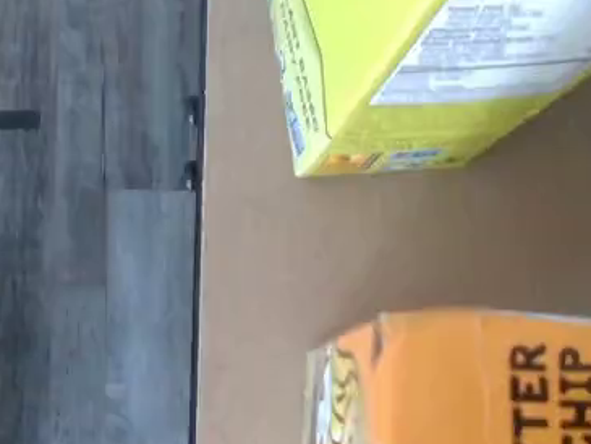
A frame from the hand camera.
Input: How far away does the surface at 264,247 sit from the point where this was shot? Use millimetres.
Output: 268 mm
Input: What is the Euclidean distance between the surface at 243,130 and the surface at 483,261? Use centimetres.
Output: 7.6 cm
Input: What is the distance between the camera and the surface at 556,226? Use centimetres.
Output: 27.6 cm
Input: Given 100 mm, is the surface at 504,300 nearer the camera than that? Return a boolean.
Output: false
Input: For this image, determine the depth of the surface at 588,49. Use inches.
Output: 7.2 in
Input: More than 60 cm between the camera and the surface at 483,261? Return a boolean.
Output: false
